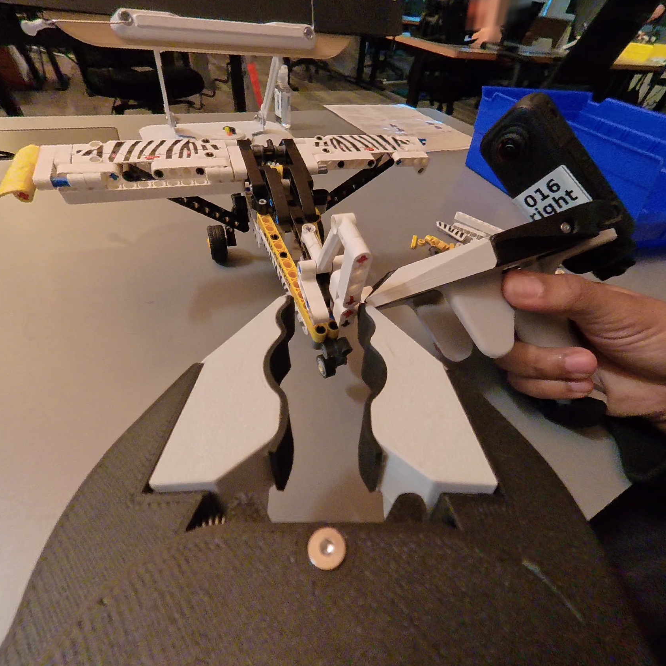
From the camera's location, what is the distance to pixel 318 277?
15.7 cm

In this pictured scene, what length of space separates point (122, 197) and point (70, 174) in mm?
25

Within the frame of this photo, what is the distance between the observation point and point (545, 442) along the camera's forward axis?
0.20 m

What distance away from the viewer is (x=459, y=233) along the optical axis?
35.4 centimetres

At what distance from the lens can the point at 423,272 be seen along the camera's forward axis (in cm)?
15.1

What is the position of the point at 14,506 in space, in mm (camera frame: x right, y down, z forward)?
(-150, 81, 150)

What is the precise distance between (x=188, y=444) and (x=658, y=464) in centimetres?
24.7

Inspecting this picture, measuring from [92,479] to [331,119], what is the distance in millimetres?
730

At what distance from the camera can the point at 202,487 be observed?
6.3 centimetres

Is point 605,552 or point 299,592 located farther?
point 605,552

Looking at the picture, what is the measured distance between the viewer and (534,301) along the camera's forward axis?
0.16 meters

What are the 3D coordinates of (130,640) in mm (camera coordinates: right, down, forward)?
(-26, 40, 41)

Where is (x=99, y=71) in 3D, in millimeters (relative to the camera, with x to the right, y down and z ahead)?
(-1144, -1291, 1552)

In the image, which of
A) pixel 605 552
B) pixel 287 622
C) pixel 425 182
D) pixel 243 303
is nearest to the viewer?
pixel 287 622

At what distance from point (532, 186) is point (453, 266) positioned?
12.3 centimetres

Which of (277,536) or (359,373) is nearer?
(277,536)

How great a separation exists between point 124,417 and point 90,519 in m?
0.15

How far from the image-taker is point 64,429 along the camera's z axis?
0.18 meters

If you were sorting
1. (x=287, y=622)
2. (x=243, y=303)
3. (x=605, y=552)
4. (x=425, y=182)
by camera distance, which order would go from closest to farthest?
(x=287, y=622) < (x=605, y=552) < (x=243, y=303) < (x=425, y=182)

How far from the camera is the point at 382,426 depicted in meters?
0.08

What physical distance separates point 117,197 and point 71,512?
0.19 m

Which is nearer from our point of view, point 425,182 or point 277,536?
point 277,536

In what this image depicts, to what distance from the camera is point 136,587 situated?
0.151 feet
